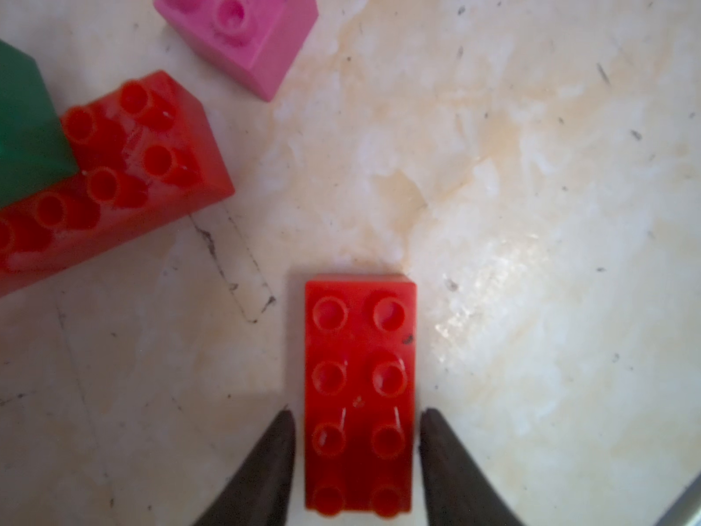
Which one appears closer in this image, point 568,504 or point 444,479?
point 444,479

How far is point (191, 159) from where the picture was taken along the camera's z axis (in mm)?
83

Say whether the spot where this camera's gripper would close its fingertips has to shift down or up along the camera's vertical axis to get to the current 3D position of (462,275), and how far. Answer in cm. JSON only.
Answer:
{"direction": "up", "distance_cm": 4.5}

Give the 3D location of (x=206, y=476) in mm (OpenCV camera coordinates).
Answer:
(-52, 72, 108)

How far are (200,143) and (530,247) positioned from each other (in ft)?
0.36

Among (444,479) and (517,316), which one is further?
(517,316)

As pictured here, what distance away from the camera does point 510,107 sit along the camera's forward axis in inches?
3.74

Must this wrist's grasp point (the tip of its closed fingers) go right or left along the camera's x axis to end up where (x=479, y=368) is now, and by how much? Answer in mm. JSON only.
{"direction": "right", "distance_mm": 43}

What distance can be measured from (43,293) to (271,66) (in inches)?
4.25

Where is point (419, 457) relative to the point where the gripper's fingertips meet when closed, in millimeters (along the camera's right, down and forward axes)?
(22, 13, 6)

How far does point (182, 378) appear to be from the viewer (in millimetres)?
106

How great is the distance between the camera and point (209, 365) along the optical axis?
0.10 m

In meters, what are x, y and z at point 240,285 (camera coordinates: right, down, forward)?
(-0.038, 0.007, 0.103)

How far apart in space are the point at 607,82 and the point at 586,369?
0.09m

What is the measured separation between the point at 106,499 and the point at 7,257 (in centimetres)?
8.6

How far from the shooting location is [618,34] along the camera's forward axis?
0.302 ft

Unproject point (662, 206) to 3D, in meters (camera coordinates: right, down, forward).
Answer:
(0.103, -0.018, 0.095)

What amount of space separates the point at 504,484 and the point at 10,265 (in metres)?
0.17

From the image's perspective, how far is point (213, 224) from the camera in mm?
102

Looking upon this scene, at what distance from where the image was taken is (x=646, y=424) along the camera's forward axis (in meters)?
0.10

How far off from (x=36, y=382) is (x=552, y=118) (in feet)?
0.65

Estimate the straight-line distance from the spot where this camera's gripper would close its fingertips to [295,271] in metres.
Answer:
0.05

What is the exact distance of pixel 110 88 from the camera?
100 millimetres

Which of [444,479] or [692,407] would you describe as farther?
[692,407]

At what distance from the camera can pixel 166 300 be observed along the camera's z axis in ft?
0.34
